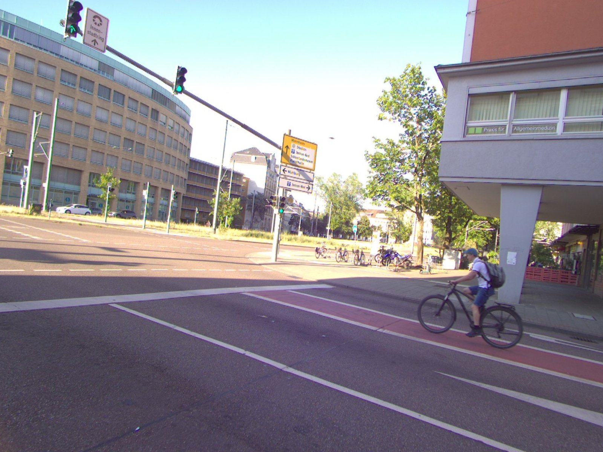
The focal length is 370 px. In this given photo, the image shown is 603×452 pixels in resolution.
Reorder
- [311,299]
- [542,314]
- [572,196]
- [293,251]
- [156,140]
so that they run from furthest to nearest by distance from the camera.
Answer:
1. [156,140]
2. [293,251]
3. [572,196]
4. [542,314]
5. [311,299]

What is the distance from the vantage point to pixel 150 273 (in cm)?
960

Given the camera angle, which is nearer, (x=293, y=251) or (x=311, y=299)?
(x=311, y=299)

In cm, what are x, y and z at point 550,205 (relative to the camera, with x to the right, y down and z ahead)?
(1126, -87, 1654)

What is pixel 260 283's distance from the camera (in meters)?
10.7

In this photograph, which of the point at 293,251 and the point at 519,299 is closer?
the point at 519,299

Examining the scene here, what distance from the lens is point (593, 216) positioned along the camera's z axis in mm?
18194

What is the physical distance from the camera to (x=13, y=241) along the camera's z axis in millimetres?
12229

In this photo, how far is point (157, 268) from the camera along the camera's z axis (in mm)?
10721

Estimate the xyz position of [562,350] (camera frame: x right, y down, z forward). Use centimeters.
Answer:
(524, 240, 725)

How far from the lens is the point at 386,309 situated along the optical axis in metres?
9.47

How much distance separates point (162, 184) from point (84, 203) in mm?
17982

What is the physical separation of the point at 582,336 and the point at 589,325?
140 cm

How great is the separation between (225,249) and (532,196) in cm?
1562

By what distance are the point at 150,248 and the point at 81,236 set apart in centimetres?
378

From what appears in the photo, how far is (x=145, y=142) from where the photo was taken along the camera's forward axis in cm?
7198

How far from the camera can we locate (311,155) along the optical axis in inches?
737

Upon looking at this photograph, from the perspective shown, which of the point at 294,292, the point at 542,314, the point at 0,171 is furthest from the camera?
the point at 0,171

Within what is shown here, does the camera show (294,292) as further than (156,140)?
No

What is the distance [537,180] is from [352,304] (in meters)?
7.98

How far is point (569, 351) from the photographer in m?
7.21

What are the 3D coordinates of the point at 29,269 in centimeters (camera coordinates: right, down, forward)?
(-577, 89, 804)

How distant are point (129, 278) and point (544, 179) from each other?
506 inches
